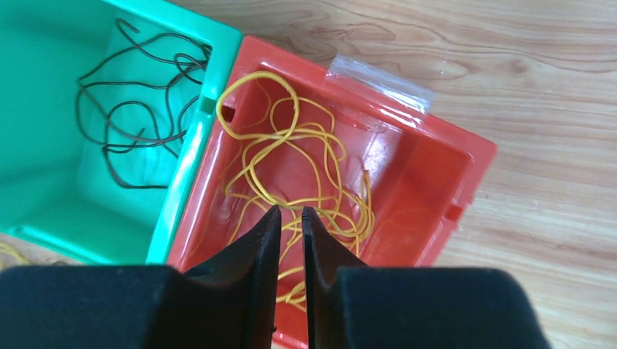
Input: Which way should the green bin at column 105, row 223 slide to reach the nearer side edge of the photo, left or right?
Output: left
Input: Which side edge of the image is the red bin at column 425, row 163 not close to, left or right?
Output: left
